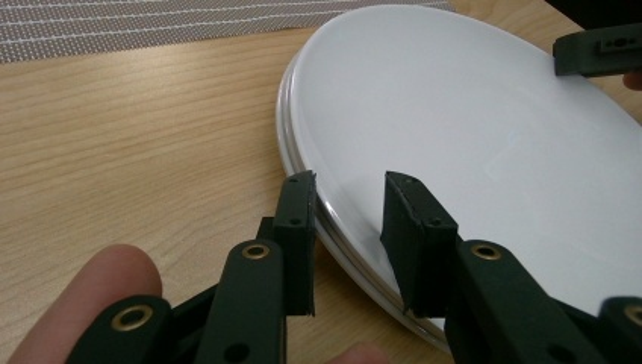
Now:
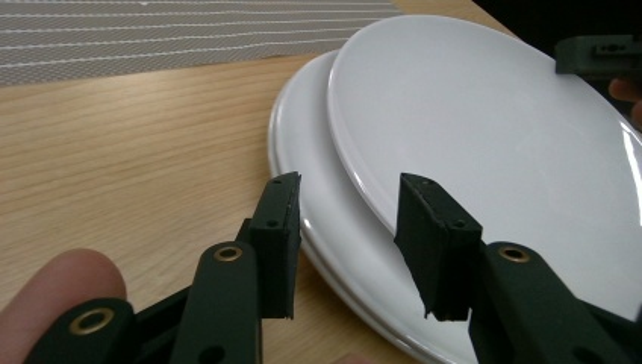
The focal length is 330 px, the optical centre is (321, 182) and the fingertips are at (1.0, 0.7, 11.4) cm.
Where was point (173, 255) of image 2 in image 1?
[176, 235]
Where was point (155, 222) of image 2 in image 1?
[158, 200]
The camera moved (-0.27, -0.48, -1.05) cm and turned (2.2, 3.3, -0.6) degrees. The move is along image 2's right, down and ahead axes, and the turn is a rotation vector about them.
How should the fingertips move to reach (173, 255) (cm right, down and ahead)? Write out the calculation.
In image 1: (176, 235)
Lens distortion: small
Without the rotation = (176, 235) rotated by (-2.2, -3.3, 0.6) degrees = (151, 248)
Parallax in x = 151 - 173 = -22 px
Pixels from centre = 151 - 321 = -170 px
Depth = (focal length * move right - pixels from centre * move ahead) / parallax = (330 * (-0.27) - (-170) * (-1.05)) / (-22) = (-89.1 - 178.5) / (-22) = -267.6 / (-22) = 12.2 cm
Right of the camera = (x - centre x) * depth / focal length = (173 - 321) * 12.2 / 330 = -5.5 cm
Down from the camera = (y - centre y) * depth / focal length = (255 - 182) * 12.2 / 330 = 2.7 cm
Offset = (right, down, depth) - fingertips = (-5.5, 2.7, 12.2) - (1.0, 0.7, 11.4) = (-6.5, 2.0, 0.8) cm
Would the fingertips close on that exact spot? no
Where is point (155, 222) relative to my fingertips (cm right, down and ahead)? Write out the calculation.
In image 1: (158, 200)
Lens distortion: small
Without the rotation = (158, 200) rotated by (-2.2, -3.3, 0.6) degrees = (133, 212)
Parallax in x = 133 - 155 = -22 px
Pixels from centre = 133 - 321 = -188 px
Depth = (focal length * move right - pixels from centre * move ahead) / parallax = (330 * (-0.27) - (-188) * (-1.05)) / (-22) = (-89.1 - 197.4) / (-22) = -286.5 / (-22) = 13.0 cm
Right of the camera = (x - centre x) * depth / focal length = (155 - 321) * 13.0 / 330 = -6.5 cm
Down from the camera = (y - centre y) * depth / focal length = (222 - 182) * 13.0 / 330 = 1.6 cm
Offset = (right, down, depth) - fingertips = (-6.5, 1.6, 13.0) - (1.0, 0.7, 11.4) = (-7.5, 0.9, 1.6) cm
Would the fingertips close on that exact spot? no
